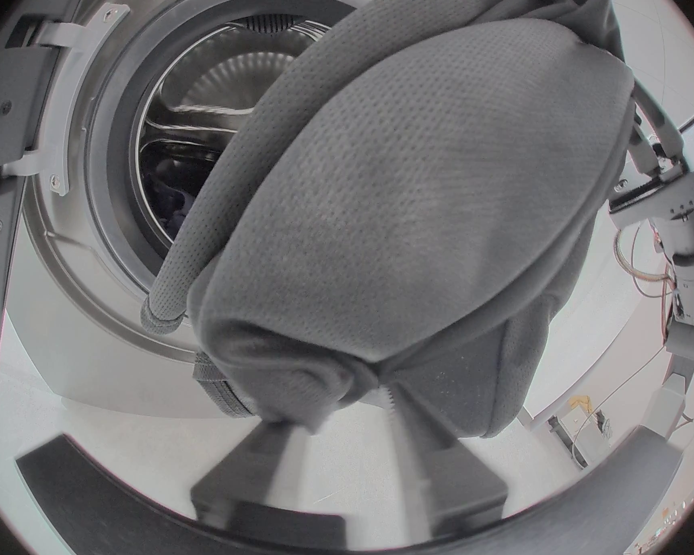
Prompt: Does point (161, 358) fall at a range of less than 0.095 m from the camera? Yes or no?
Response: No.

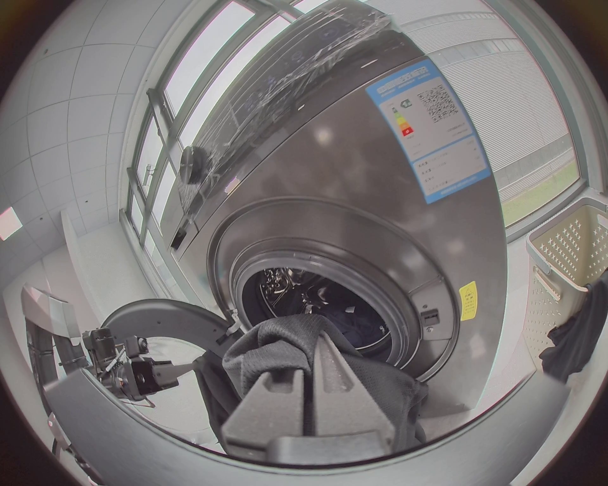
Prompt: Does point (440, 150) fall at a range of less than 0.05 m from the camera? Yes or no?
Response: No.

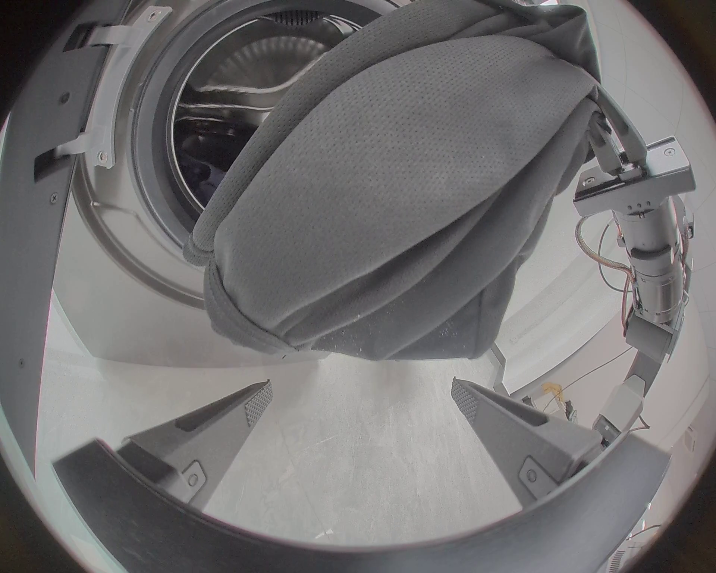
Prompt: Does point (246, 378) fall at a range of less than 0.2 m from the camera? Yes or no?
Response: No.

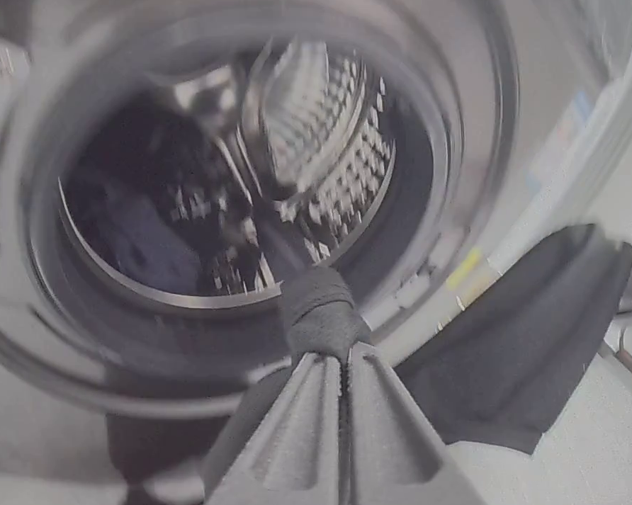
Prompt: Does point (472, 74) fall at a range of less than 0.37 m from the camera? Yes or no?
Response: Yes.

